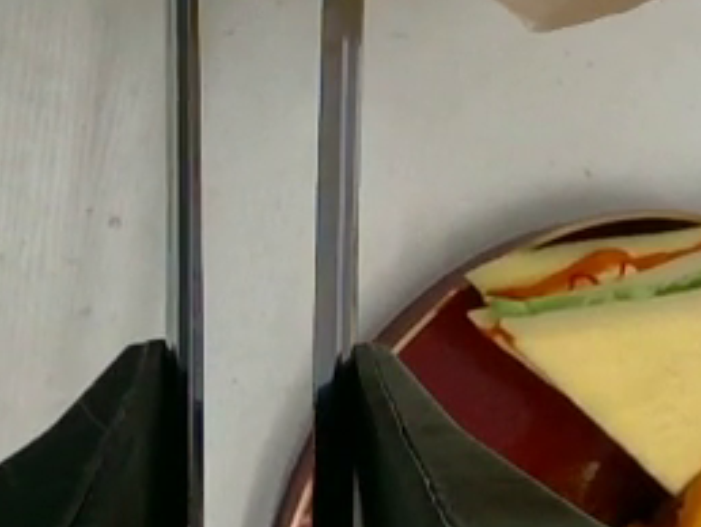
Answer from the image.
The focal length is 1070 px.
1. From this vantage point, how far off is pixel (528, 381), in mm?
450
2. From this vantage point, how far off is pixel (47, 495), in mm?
89
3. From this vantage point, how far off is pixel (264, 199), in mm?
380
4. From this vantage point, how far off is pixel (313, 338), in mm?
395
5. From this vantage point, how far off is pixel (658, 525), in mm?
469
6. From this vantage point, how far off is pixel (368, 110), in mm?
390
